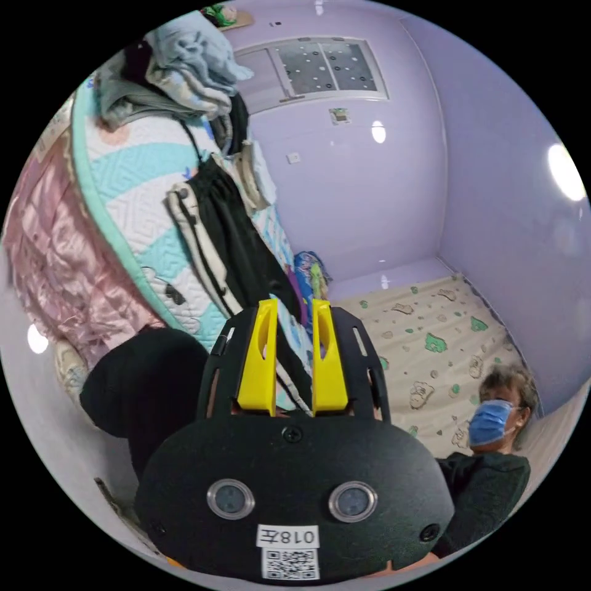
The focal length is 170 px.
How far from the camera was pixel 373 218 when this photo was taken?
2177 millimetres

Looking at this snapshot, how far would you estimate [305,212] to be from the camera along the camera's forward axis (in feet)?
6.804

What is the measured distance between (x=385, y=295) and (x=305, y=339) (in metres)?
1.413

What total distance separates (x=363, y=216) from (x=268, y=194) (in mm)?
1815

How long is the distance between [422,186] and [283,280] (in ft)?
8.313

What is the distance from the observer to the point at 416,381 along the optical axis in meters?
1.439

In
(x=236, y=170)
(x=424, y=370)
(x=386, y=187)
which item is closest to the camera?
(x=236, y=170)

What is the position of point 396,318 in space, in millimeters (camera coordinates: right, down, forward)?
(1262, 231, 1991)

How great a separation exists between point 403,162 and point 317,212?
1406 mm

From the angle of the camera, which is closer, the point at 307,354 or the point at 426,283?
the point at 307,354

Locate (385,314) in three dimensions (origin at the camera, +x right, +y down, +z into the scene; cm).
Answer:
(114.0, 18.1, 209.1)

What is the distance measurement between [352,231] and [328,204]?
0.541m

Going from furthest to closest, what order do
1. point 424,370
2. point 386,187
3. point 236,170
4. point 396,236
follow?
point 396,236, point 386,187, point 424,370, point 236,170

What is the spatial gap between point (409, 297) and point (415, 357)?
2.998 ft

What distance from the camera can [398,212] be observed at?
6.890 feet

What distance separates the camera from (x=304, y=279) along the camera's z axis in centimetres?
204.3

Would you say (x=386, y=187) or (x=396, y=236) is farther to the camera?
(x=396, y=236)

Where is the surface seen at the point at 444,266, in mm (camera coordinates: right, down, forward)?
(2654, -617, 2436)

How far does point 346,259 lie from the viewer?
2620mm

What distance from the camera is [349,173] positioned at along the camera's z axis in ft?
5.729

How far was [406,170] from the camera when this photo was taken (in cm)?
166.3

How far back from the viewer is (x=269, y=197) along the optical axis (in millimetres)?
842
